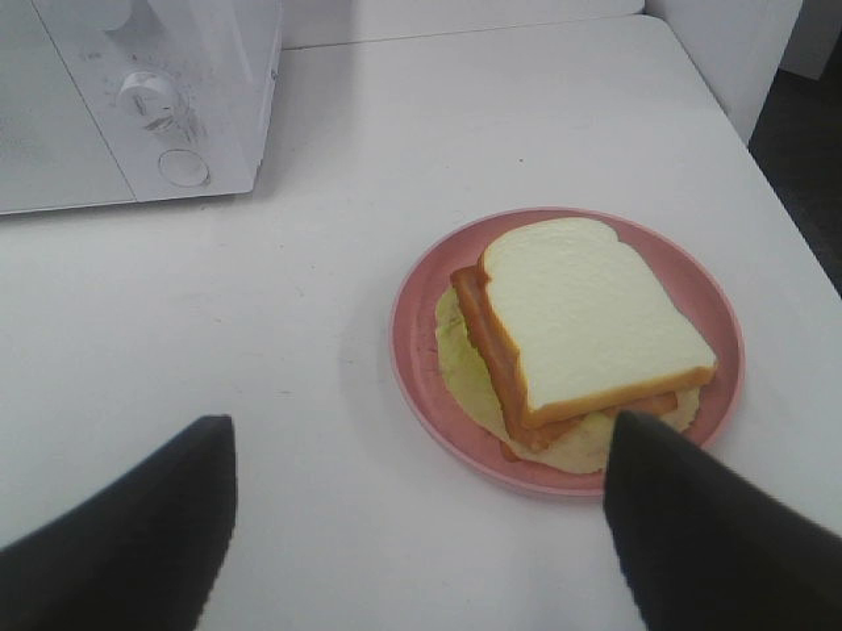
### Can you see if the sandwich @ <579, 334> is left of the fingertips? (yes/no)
no

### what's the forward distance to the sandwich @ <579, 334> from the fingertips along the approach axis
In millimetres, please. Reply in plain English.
The remaining forward travel before the fingers are even with the sandwich @ <579, 334> is 233 mm.

